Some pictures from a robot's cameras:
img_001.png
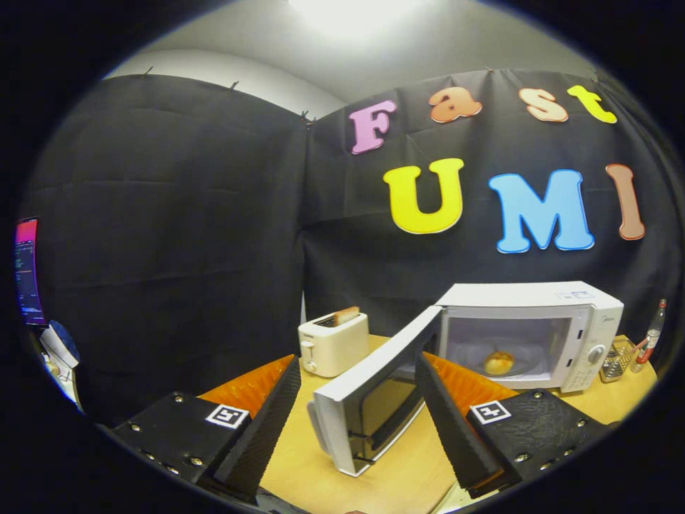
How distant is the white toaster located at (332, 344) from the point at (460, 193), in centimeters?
68.5 centimeters
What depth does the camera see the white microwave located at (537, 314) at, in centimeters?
29.0 centimeters
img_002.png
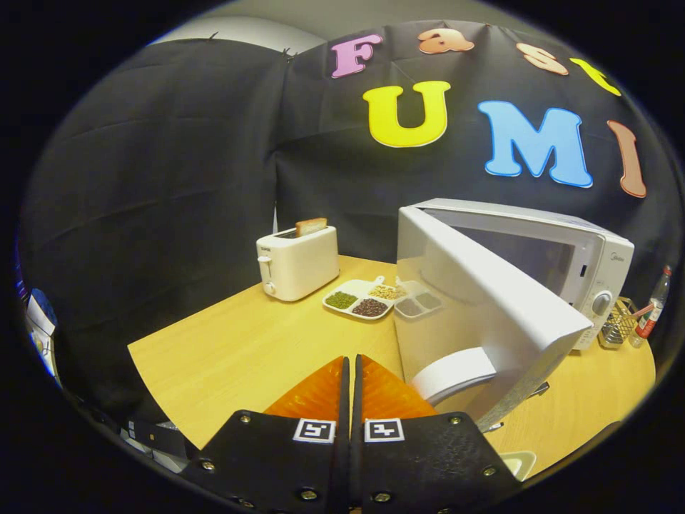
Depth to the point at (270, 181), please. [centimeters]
93.1 centimeters
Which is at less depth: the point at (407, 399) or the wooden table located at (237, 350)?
The point at (407, 399)
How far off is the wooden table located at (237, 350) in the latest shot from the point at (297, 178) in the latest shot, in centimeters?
78.3 centimeters
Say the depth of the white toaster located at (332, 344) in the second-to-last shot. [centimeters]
52.3 centimeters
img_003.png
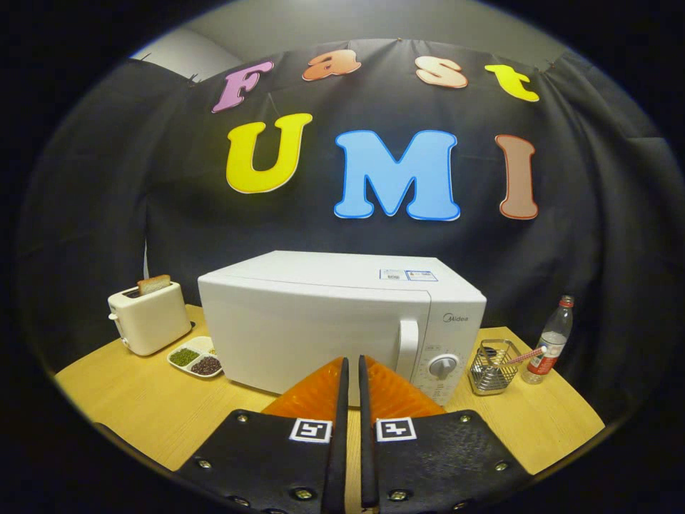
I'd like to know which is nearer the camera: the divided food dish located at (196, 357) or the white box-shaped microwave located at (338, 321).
The white box-shaped microwave
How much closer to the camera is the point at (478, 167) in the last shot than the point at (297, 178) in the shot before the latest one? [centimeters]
38.7 centimeters
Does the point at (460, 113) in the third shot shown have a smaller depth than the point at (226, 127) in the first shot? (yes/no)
Yes
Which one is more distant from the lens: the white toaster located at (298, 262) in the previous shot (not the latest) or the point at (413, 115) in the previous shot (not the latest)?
The point at (413, 115) in the previous shot (not the latest)
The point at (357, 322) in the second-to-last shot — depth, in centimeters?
44.3 centimeters
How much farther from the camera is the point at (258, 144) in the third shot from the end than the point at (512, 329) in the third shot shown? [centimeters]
35.9 centimeters
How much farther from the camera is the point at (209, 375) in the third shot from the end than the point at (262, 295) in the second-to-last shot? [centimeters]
9.1 centimeters
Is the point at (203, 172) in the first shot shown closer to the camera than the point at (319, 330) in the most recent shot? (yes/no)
No
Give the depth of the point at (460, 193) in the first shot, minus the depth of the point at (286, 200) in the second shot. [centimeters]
-25.7 centimeters
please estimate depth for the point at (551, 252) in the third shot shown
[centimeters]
46.8 centimeters
